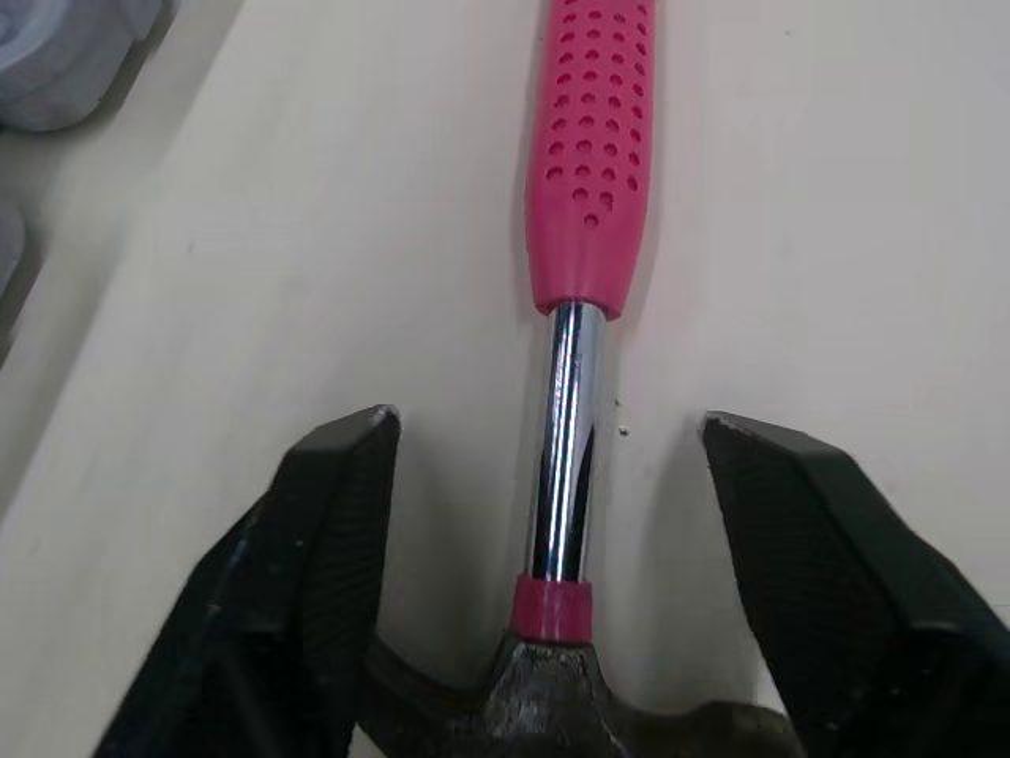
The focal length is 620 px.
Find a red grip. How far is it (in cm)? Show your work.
Position in the image: (587, 190)
Edge pixels: (532, 150), (648, 161)
Apparent size = √((648 - 532)² + (161 - 150)²) = 117 px
Actual size ≈ 2.1 cm
Depth = focal length × actual size / apparent size = 620 × 2.1 / 117 = 11.1 cm
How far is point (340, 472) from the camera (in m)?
0.073
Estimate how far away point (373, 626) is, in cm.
8.9
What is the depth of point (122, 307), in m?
0.112
